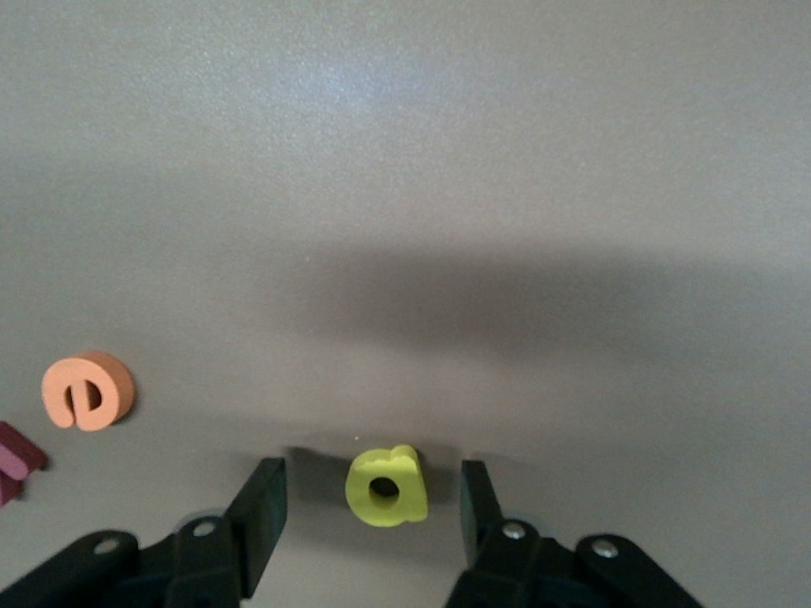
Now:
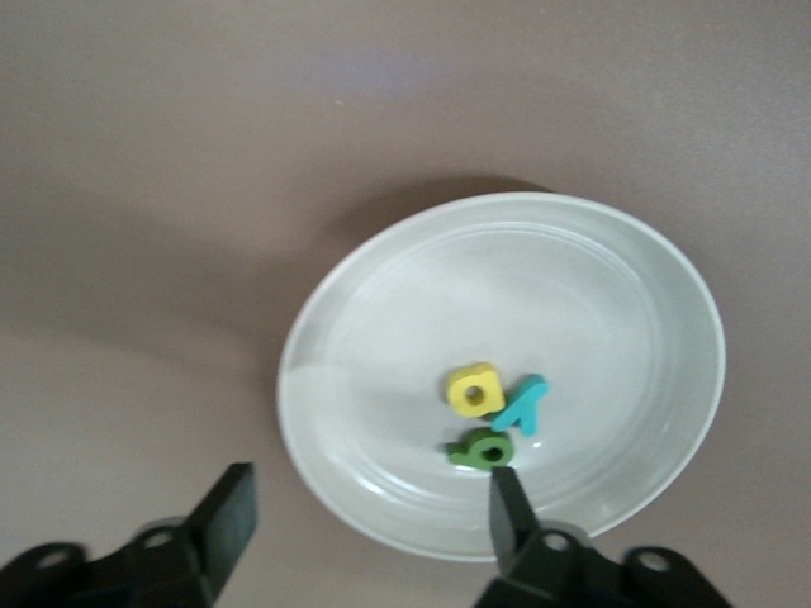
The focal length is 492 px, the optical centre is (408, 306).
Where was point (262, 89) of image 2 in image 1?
out of view
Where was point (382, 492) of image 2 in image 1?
out of view
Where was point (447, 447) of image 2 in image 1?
out of view
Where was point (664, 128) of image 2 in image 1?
out of view
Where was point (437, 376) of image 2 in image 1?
out of view
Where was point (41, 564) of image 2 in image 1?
on the gripper
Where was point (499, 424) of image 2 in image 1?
out of view
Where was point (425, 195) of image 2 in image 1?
out of view
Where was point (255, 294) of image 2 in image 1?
out of view
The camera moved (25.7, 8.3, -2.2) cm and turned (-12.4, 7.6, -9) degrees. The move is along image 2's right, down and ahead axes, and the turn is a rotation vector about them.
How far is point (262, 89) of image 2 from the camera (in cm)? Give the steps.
Same point in image 1: out of view, so can't triangulate
Depth ≈ 18.8 cm
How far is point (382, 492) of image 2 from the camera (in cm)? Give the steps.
Same point in image 1: out of view, so can't triangulate
Depth ≈ 25.8 cm
